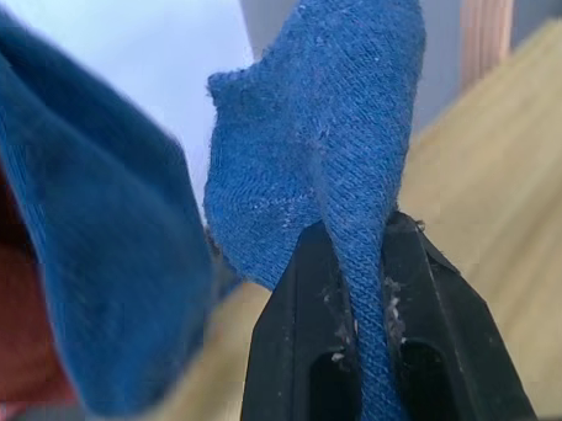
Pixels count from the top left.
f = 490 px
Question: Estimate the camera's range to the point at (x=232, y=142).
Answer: 5.0 inches

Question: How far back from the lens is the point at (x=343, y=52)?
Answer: 3.3 inches

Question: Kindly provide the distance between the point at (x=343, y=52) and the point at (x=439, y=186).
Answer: 9.6 inches

